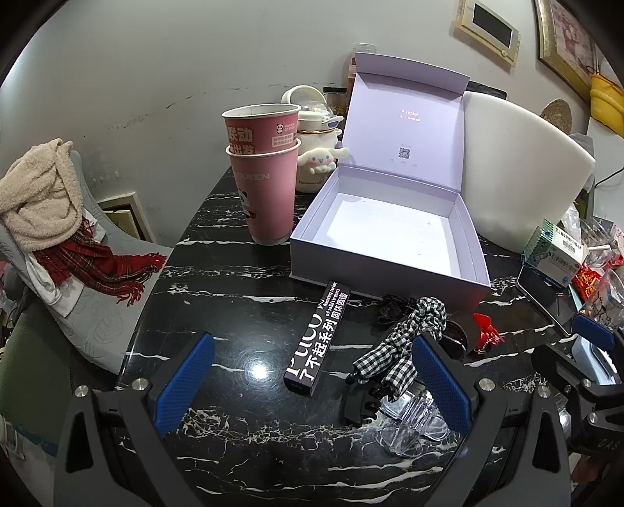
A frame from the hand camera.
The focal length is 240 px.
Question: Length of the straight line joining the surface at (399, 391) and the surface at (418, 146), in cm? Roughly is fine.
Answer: Straight line: 39 centimetres.

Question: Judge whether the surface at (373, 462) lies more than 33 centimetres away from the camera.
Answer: no

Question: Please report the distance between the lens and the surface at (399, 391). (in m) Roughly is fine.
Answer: Around 0.13 metres.

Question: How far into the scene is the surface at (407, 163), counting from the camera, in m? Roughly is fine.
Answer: Close to 0.36 metres.

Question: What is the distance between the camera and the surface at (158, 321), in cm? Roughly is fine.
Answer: 23 centimetres from the camera.

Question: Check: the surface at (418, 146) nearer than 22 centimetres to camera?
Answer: no

